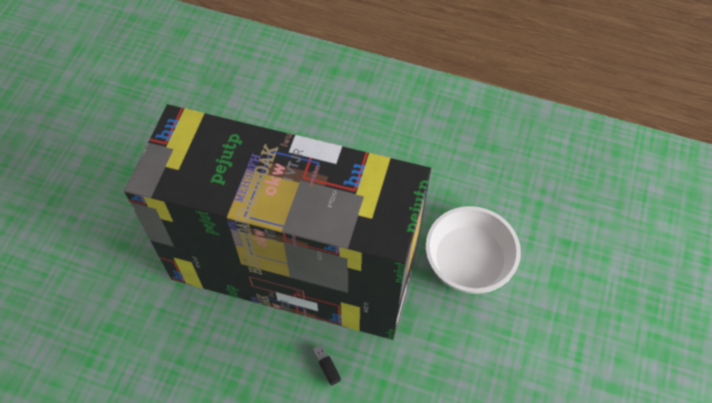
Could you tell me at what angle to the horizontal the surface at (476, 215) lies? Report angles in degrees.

73°

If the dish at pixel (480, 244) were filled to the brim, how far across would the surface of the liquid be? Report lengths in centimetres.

8cm

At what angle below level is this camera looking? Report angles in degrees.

61°

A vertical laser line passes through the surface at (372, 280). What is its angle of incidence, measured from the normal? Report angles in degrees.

90°

